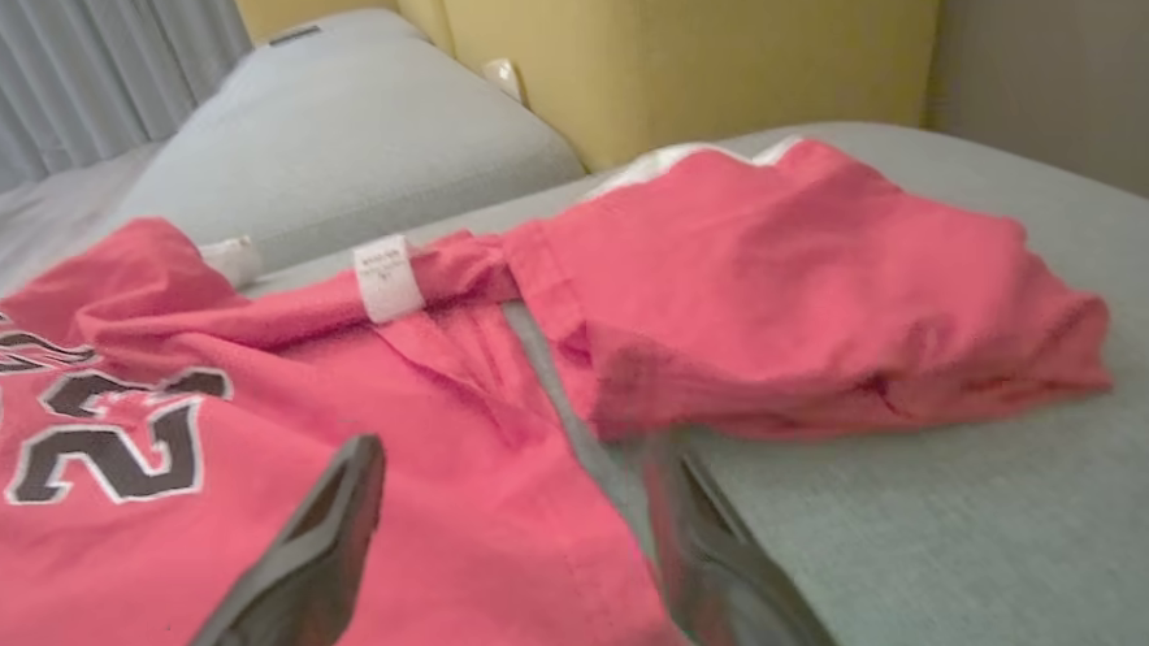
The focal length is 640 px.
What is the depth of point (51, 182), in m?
3.141
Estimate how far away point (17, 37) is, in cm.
297.7
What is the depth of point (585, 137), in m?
0.672
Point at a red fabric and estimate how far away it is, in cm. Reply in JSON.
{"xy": [771, 299], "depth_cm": 20.4}
